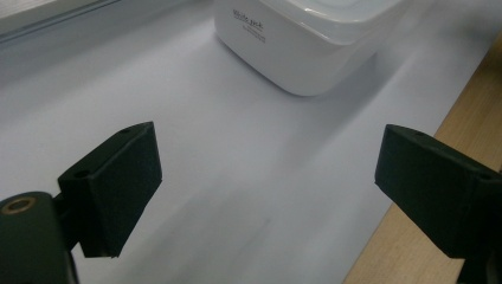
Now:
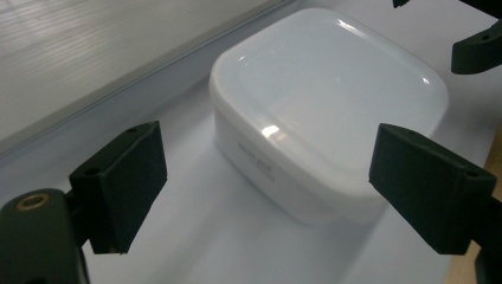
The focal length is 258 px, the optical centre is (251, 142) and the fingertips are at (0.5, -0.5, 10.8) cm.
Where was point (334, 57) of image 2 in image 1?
out of view
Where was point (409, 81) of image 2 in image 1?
out of view
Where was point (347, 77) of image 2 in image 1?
out of view
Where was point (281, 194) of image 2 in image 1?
[273, 60]
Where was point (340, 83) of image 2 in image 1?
out of view
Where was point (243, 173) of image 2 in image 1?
[239, 56]
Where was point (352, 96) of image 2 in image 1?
out of view
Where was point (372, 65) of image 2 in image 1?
out of view
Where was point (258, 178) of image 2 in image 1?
[252, 50]
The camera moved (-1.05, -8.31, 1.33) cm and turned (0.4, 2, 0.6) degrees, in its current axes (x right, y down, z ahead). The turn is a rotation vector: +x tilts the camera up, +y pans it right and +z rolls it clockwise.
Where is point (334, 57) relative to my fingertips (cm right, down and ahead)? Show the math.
Match in image 1: out of view, so can't triangulate
Depth by eye ~ 16.0 cm
Right of the camera = (x - centre x) * depth / focal length = (334 - 251) * 16.0 / 258 = 5.1 cm
Down from the camera = (y - centre y) * depth / focal length = (57 - 142) * 16.0 / 258 = -5.3 cm
From the fingertips = (right, down, depth) - fingertips = (5.1, -5.3, 16.0) - (0.5, -0.5, 10.8) = (4.6, -4.8, 5.2) cm
Would the fingertips close on that exact spot? no
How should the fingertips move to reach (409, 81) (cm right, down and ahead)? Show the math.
Match in image 1: out of view, so can't triangulate
Depth by eye ~ 15.7 cm
Right of the camera = (x - centre x) * depth / focal length = (409 - 251) * 15.7 / 258 = 9.6 cm
Down from the camera = (y - centre y) * depth / focal length = (81 - 142) * 15.7 / 258 = -3.7 cm
From the fingertips = (right, down, depth) - fingertips = (9.6, -3.7, 15.7) - (0.5, -0.5, 10.8) = (9.1, -3.2, 4.9) cm
Would the fingertips close on that exact spot? no
